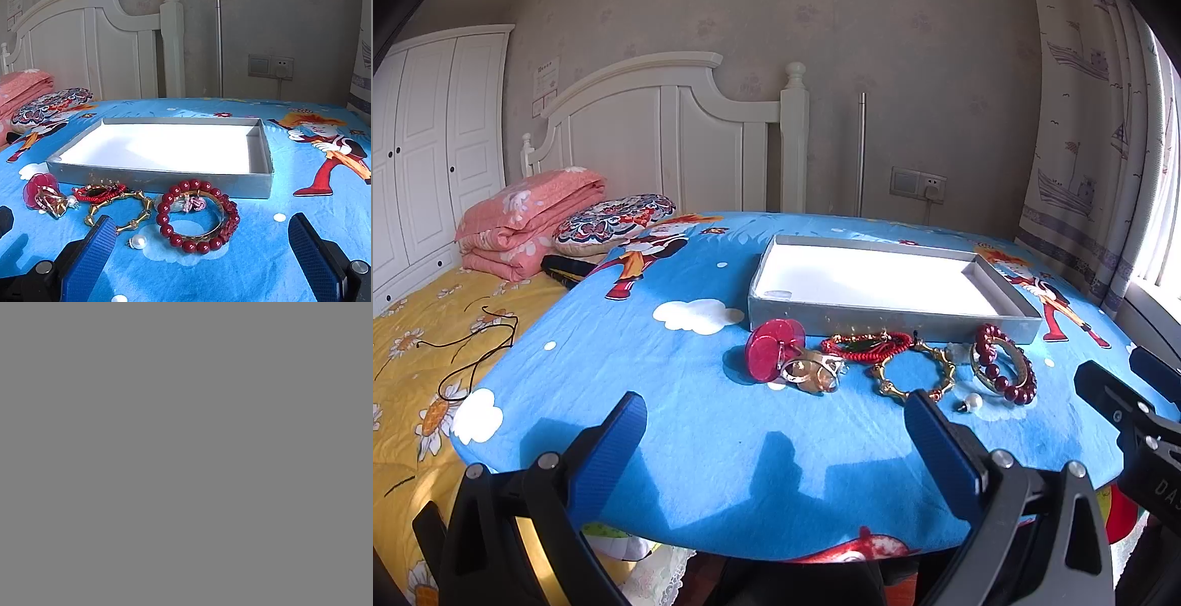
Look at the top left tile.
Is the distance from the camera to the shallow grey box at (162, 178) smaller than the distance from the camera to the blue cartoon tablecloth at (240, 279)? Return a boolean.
False

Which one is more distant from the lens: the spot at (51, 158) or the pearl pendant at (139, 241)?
The spot at (51, 158)

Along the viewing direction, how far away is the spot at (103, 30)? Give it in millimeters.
997 millimeters

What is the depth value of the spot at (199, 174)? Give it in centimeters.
25.0 centimeters

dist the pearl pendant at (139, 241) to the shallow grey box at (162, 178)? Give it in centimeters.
8.2 centimeters

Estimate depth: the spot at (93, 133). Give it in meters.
0.413 meters

